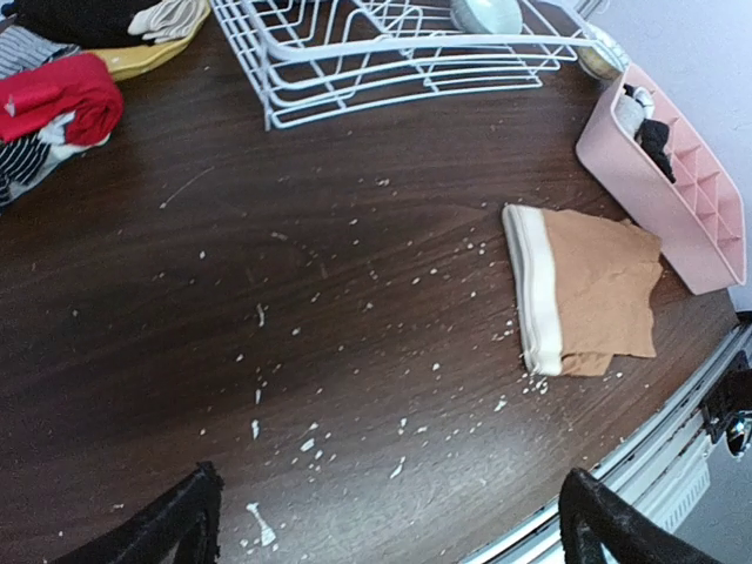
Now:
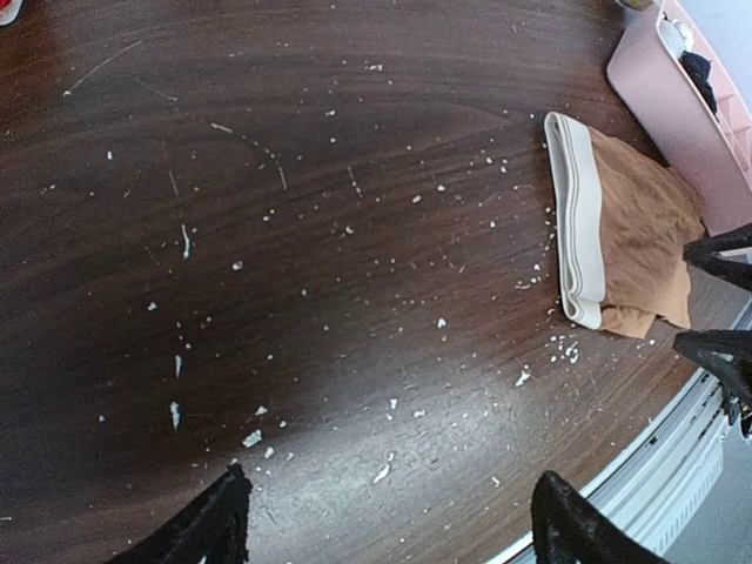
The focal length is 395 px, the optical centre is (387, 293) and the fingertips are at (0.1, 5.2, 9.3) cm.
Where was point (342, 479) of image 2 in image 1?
[369, 474]
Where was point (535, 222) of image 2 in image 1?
[507, 289]
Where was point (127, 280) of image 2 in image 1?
[221, 340]
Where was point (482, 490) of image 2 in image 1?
[472, 488]
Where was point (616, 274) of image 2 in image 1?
[572, 328]
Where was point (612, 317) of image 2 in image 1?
[572, 363]
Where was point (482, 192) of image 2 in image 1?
[465, 270]
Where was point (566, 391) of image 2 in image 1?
[538, 415]
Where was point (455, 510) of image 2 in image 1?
[452, 502]
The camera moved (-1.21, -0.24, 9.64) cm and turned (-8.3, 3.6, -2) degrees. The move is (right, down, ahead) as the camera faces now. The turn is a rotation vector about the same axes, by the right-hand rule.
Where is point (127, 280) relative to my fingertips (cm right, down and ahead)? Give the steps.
Same point in image 1: (221, 340)
Lens distortion: too large to triangulate
Depth ~ 15.5 cm
Right of the camera ~ -11.9 cm
Down from the camera ~ -0.6 cm
Offset = (right, down, depth) - fingertips = (-11.9, -0.6, 15.5) - (0.1, 5.2, 9.3) = (-12.0, -5.8, 6.2) cm
Is that point where the fingertips would close? no
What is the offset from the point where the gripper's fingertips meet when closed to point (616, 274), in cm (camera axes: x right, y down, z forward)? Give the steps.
Same point in image 1: (572, 328)
Lens distortion: too large to triangulate
Depth ~ 26.4 cm
Right of the camera ~ 17.3 cm
Down from the camera ~ -1.4 cm
Offset = (right, down, depth) - fingertips = (17.3, -1.4, 26.4) - (0.1, 5.2, 9.3) = (17.2, -6.6, 17.1) cm
Is that point where the fingertips would close? no
